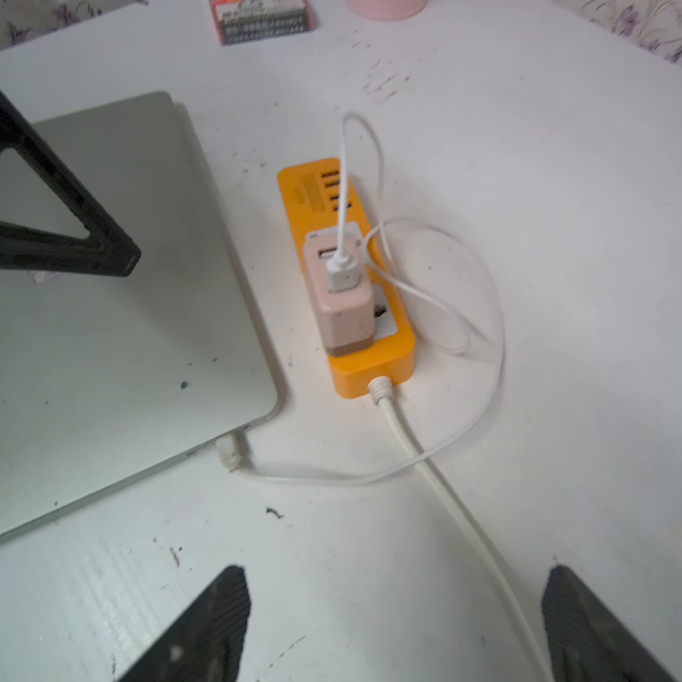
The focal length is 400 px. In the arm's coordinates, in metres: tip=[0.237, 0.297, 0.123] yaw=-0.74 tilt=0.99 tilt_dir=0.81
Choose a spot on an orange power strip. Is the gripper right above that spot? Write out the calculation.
Orange power strip: at (307, 181)
Where the gripper would land: (379, 601)
Offset right in the image ≈ -0.056 m
Offset up in the image ≈ 0.242 m
Image right, in the arm's axes = (cos(yaw), sin(yaw)) = (cos(-0.74), sin(-0.74)) = (0.738, -0.674)
Image up, in the arm's axes = (-sin(yaw), cos(yaw)) = (0.674, 0.738)
Move = offset right × image right + offset up × image up = -0.056 × (0.738, -0.674) + 0.242 × (0.674, 0.738) = (0.122, 0.216) m
New position = tip + move = (0.237, 0.297) + (0.122, 0.216) = (0.359, 0.513) m
Length of the move = √(0.122² + 0.216²) = 0.248 m
Lined up (within 0.02 m)? 0.248 ≥ 0.02, so no
